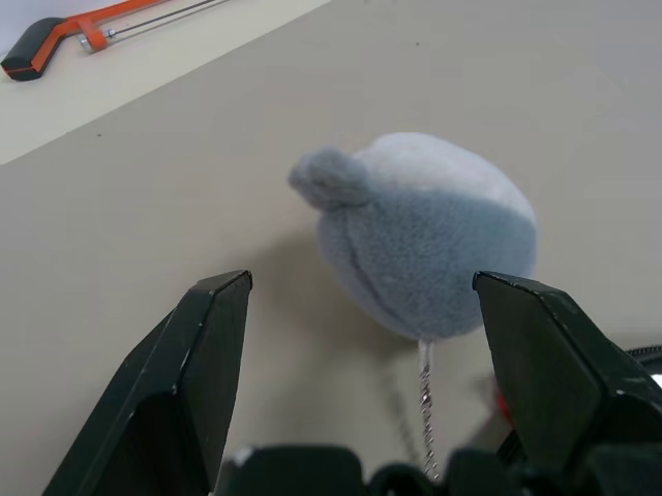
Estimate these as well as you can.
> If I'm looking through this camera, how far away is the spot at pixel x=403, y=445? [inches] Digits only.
5.1
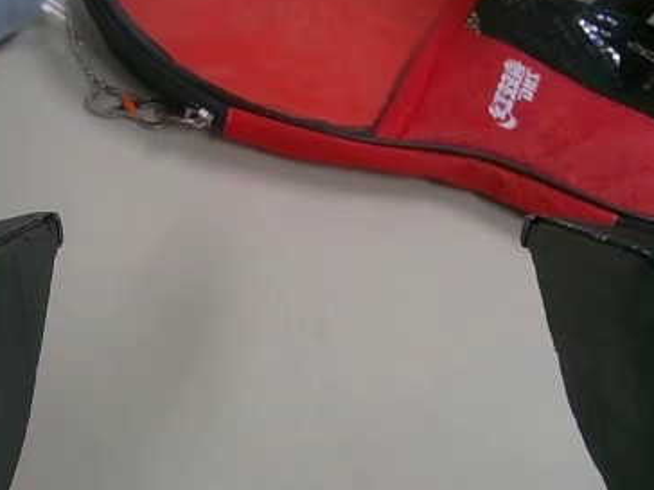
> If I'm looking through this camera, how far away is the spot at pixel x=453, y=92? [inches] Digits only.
10.5
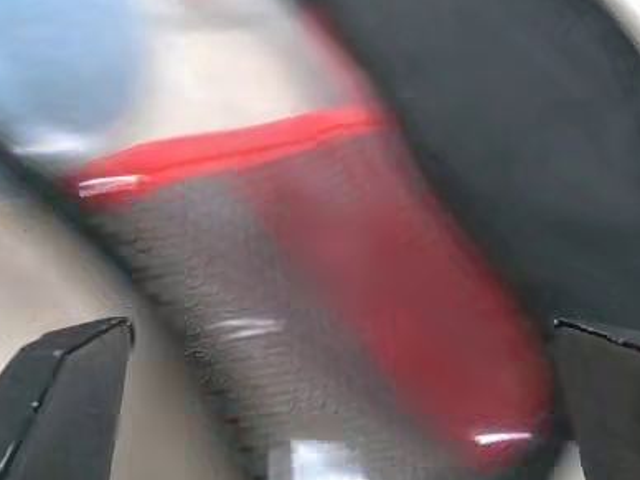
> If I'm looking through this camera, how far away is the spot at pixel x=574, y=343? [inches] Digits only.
3.9
